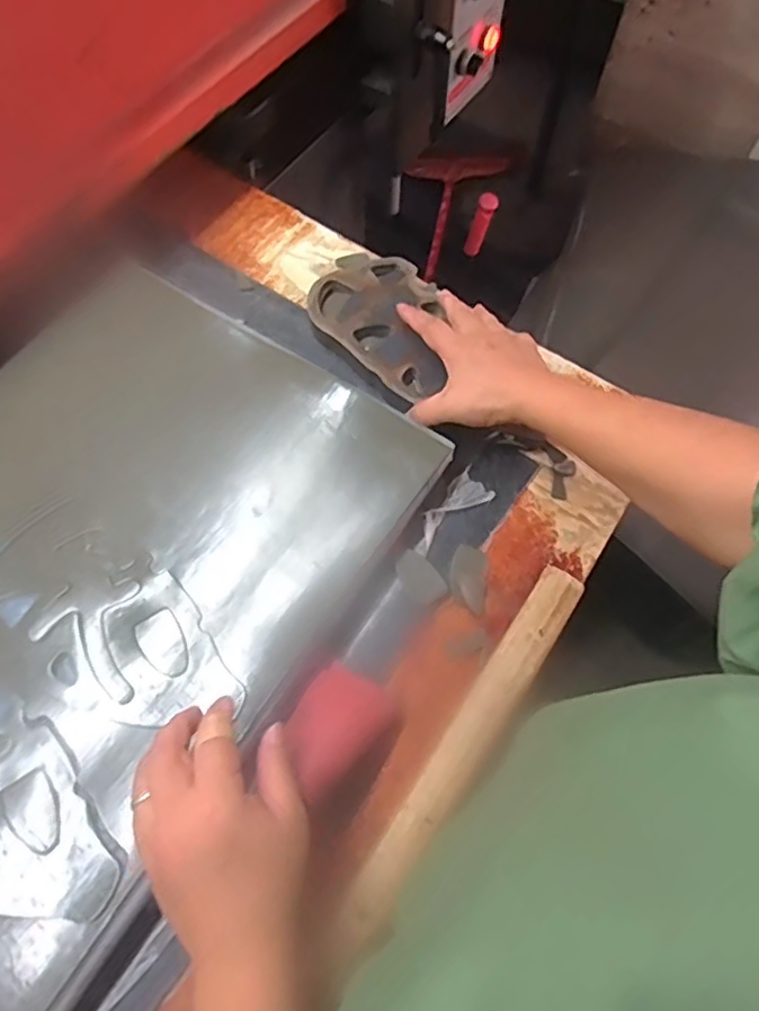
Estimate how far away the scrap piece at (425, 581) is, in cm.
49.8
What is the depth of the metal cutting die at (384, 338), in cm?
60.0
